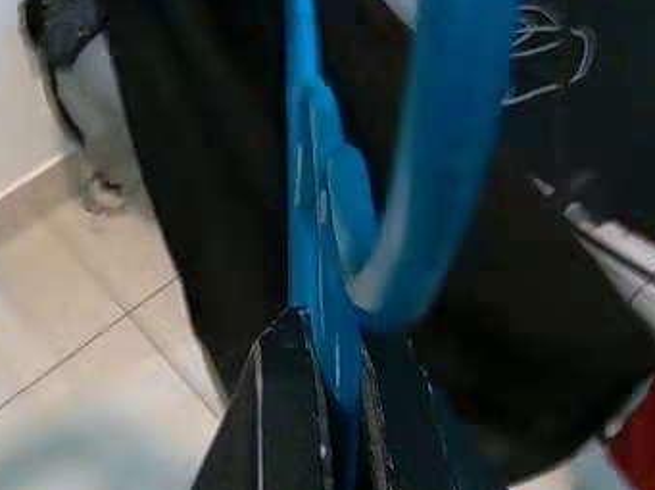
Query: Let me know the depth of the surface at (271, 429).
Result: Approximately 0.076 meters
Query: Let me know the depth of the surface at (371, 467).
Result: Approximately 0.076 meters
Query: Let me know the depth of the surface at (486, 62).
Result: Approximately 0.057 meters
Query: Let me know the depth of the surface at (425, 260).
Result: Approximately 0.062 meters
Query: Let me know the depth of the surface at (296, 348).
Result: Approximately 0.087 meters
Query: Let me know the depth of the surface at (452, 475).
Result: Approximately 0.074 meters
